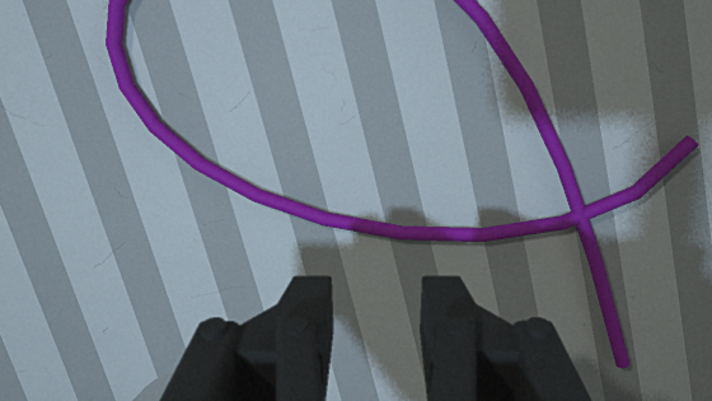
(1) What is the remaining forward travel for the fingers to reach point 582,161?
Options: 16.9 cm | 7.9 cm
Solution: 7.9 cm
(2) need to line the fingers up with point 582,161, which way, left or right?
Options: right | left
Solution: right
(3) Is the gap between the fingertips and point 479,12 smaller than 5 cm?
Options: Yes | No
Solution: No
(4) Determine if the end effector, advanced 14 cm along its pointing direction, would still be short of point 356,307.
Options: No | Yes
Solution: No
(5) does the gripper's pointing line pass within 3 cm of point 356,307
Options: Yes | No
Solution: No
